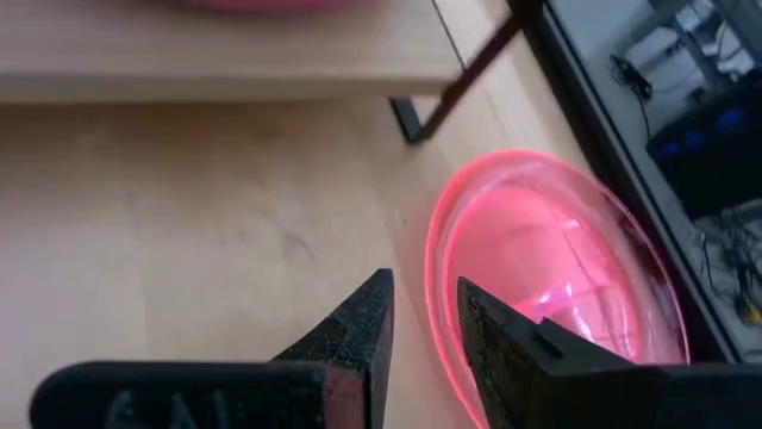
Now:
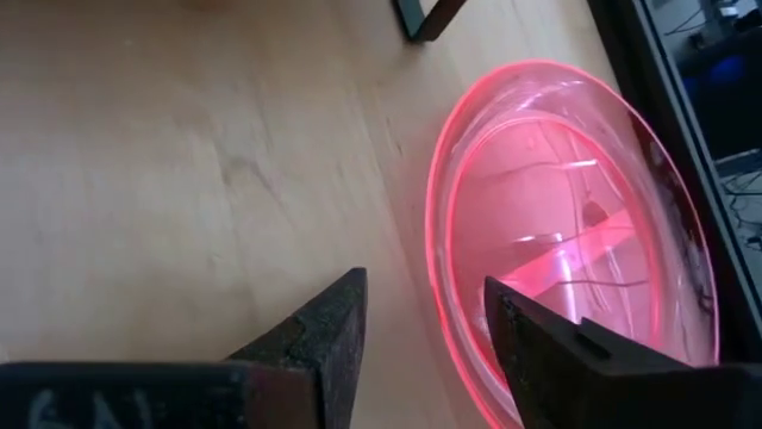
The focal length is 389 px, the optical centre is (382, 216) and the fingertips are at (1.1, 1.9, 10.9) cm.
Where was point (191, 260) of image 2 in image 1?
[260, 305]
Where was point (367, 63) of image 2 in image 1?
[378, 161]
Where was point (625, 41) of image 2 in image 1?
[588, 126]
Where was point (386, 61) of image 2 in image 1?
[392, 158]
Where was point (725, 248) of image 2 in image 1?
[687, 288]
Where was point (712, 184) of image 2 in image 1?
[672, 237]
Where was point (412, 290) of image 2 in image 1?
[420, 334]
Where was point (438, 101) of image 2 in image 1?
[433, 184]
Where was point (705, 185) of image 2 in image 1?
[665, 239]
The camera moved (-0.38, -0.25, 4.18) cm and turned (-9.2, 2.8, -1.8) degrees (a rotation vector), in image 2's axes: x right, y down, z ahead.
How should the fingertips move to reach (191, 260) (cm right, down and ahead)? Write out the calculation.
In image 1: (260, 305)
Lens distortion: small
Corrected for the turn = (260, 305) rotated by (9.2, -2.8, 1.8) degrees = (240, 238)
Parallax in x = 240 - 191 = 49 px
Pixels from centre = 240 - 382 = -142 px
Depth = (focal length · move right - pixels from centre · move ahead) / parallax = (389 · (-0.38) - (-142) · 4.18) / 49 = (-147.82 - (-593.56)) / 49 = 445.74 / 49 = 9.1 cm
Right of the camera = (x - centre x) · depth / focal length = (191 - 382) · 9.1 / 389 = -4.5 cm
Down from the camera = (y - centre y) · depth / focal length = (260 - 216) · 9.1 / 389 = 1.0 cm
From the fingertips = (right, down, depth) - fingertips = (-4.5, 1.0, 9.1) - (1.1, 1.9, 10.9) = (-5.6, -0.9, -1.8) cm
Between the fingers? no
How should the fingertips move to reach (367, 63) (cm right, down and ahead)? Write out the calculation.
In image 1: (378, 161)
Lens distortion: small
Corrected for the turn = (378, 161) rotated by (9.2, -2.8, 1.8) degrees = (361, 95)
Parallax in y = 95 - 63 = 32 px
Pixels from centre = 95 - 216 = -121 px
Depth = (focal length · move down - pixels from centre · move ahead) / parallax = (389 · (-0.25) - (-121) · 4.18) / 32 = (-97.25 - (-505.78)) / 32 = 408.53 / 32 = 12.8 cm
Right of the camera = (x - centre x) · depth / focal length = (367 - 382) · 12.8 / 389 = -0.5 cm
Down from the camera = (y - centre y) · depth / focal length = (63 - 216) · 12.8 / 389 = -5.0 cm
From the fingertips = (right, down, depth) - fingertips = (-0.5, -5.0, 12.8) - (1.1, 1.9, 10.9) = (-1.6, -6.9, 1.9) cm
Between the fingers? no
